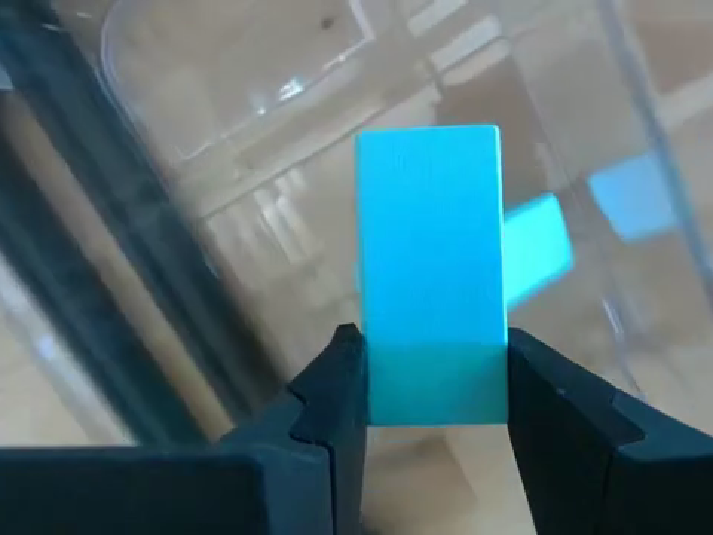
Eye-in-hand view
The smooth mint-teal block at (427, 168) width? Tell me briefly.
Approximately 1.1 inches.
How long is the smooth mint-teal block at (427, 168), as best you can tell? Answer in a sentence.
It comes to about 2.2 inches.
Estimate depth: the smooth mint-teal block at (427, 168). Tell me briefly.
3.6 inches from the camera.
